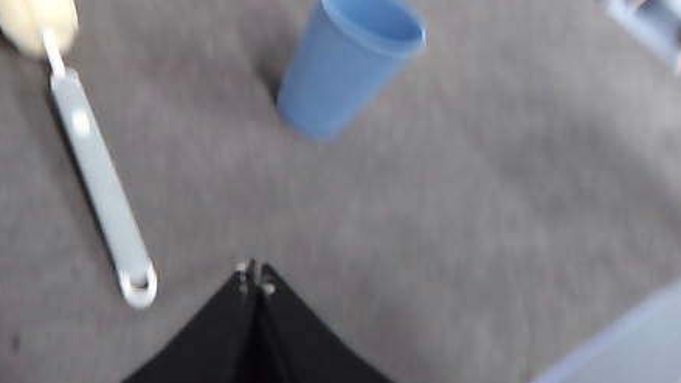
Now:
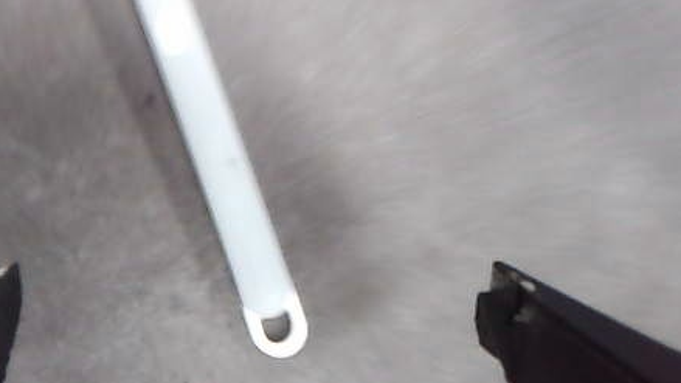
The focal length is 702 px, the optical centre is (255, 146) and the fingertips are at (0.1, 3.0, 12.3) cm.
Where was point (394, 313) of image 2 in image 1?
[209, 290]
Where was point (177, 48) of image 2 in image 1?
[83, 133]
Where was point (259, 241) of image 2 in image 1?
[130, 235]
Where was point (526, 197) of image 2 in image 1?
[289, 237]
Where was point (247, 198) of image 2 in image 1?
[123, 211]
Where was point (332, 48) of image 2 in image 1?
[175, 151]
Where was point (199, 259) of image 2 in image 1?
[90, 250]
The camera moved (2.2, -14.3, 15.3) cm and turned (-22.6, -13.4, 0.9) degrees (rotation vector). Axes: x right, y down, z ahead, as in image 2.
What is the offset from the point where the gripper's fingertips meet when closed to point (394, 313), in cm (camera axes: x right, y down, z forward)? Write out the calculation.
Same point in image 1: (209, 290)
Lens distortion: small
Corrected for the turn = (209, 290) rotated by (22.6, 13.4, -0.9) degrees = (377, 8)
Parallax in y = 8 - 313 = -305 px
Pixels from centre = 8 - 146 = -138 px
Depth = (focal length * move down - pixels from centre * move ahead) / parallax = (702 * (-14.3) - (-138) * 15.3) / (-305) = (-10038.6 - (-2111.4)) / (-305) = -7927.2 / (-305) = 26.0 cm
Right of the camera = (x - centre x) * depth / focal length = (394 - 255) * 26.0 / 702 = 5.1 cm
Down from the camera = (y - centre y) * depth / focal length = (313 - 146) * 26.0 / 702 = 6.2 cm
Offset = (right, down, depth) - fingertips = (5.1, 6.2, 26.0) - (0.1, 3.0, 12.3) = (5.0, 3.2, 13.7) cm
Between the fingers? no
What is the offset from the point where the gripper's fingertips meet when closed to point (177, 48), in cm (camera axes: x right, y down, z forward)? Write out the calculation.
Same point in image 1: (83, 133)
Lens distortion: small
Corrected for the turn = (83, 133) rotated by (22.6, 13.4, -0.9) degrees = (243, -156)
Parallax in y = -156 - 48 = -204 px
Pixels from centre = -156 - 146 = -302 px
Depth = (focal length * move down - pixels from centre * move ahead) / parallax = (702 * (-14.3) - (-302) * 15.3) / (-204) = (-10038.6 - (-4620.6)) / (-204) = -5418 / (-204) = 26.6 cm
Right of the camera = (x - centre x) * depth / focal length = (177 - 255) * 26.6 / 702 = -3.0 cm
Down from the camera = (y - centre y) * depth / focal length = (48 - 146) * 26.6 / 702 = -3.7 cm
Offset = (right, down, depth) - fingertips = (-3.0, -3.7, 26.6) - (0.1, 3.0, 12.3) = (-3.1, -6.7, 14.3) cm
Between the fingers? no
